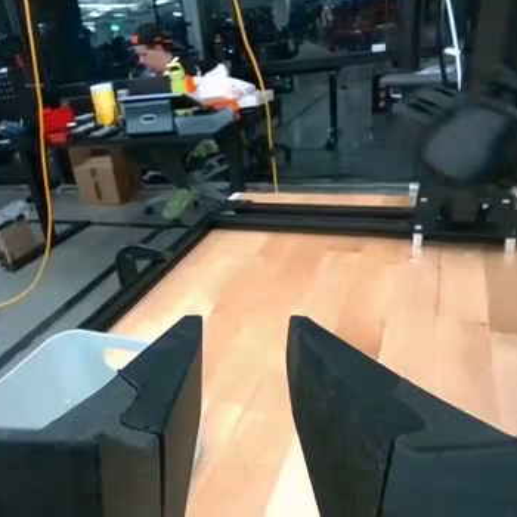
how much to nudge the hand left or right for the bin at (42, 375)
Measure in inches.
About 6.1 inches to the left, I think.
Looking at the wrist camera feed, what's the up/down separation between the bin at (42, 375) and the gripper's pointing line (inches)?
7.6 inches down relative to the gripper axis.
